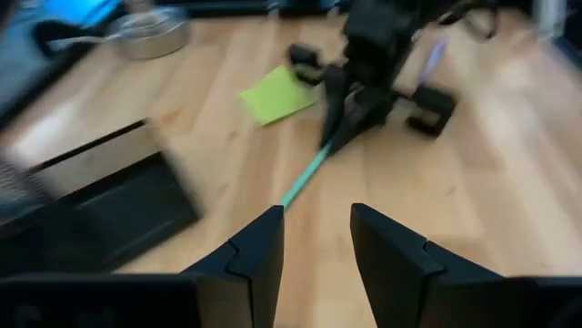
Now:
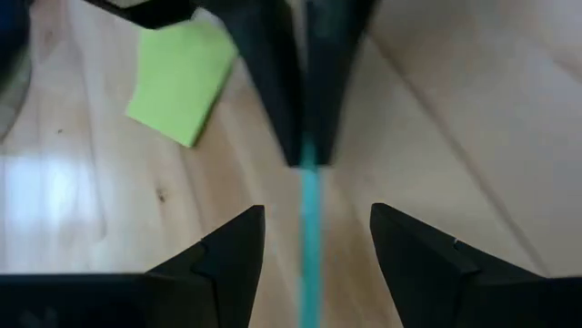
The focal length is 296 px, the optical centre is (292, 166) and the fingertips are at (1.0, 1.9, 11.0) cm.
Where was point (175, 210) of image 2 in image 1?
[235, 144]
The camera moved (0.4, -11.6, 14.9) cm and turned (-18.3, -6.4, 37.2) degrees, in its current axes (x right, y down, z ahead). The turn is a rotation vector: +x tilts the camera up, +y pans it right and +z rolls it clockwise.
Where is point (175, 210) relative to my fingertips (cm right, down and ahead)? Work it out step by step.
Match in image 1: (235, 144)
Lens distortion: small
Corrected for the turn = (235, 144) rotated by (18.3, 6.4, -37.2) degrees = (232, 83)
Disparity in y = 83 - 210 = -127 px
Pixels from centre = 83 - 166 = -83 px
Depth = (focal length × move down - pixels from centre × move ahead) / disparity = (296 × (-11.6) - (-83) × 14.9) / (-127) = (-3433.6 - (-1236.7)) / (-127) = -2196.9 / (-127) = 17.3 cm
Right of the camera = (x - centre x) × depth / focal length = (175 - 292) × 17.3 / 296 = -6.8 cm
Down from the camera = (y - centre y) × depth / focal length = (210 - 166) × 17.3 / 296 = 2.6 cm
Offset = (right, down, depth) - fingertips = (-6.8, 2.6, 17.3) - (1.0, 1.9, 11.0) = (-7.8, 0.7, 6.3) cm
If I closed now, would that point be between the fingertips? no
